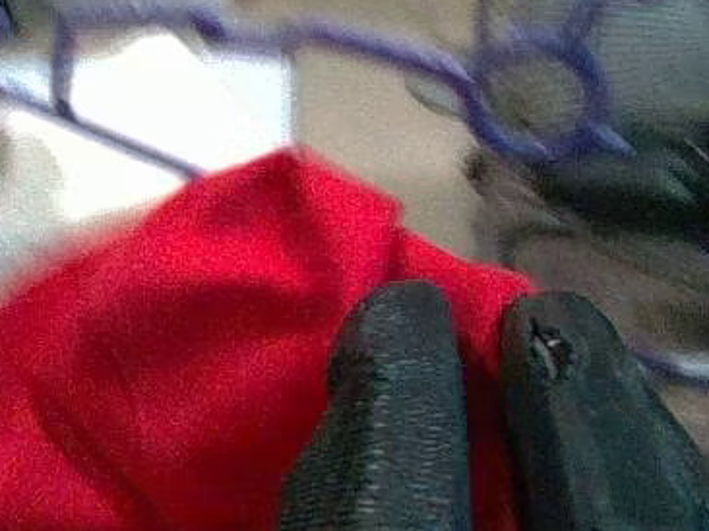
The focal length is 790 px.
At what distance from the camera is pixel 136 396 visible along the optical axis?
10.9 cm

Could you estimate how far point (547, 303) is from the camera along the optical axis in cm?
8.5

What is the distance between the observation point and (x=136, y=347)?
0.353 feet

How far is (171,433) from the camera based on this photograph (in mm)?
108

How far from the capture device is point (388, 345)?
7.6 centimetres

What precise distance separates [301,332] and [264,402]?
10mm

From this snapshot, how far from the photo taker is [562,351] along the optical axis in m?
0.075

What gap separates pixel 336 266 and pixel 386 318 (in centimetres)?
2.1

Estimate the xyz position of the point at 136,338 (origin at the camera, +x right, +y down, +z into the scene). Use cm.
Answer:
(-2.9, 1.0, 10.7)

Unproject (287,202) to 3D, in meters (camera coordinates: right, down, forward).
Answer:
(-0.009, -0.009, 0.108)

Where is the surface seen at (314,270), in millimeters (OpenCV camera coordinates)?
(-5, 1, 103)

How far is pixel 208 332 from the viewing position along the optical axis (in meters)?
0.105

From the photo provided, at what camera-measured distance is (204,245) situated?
4.23 inches

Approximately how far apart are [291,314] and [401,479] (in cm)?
4.5

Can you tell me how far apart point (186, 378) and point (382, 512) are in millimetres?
54

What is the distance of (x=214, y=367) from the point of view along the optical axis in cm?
10.6
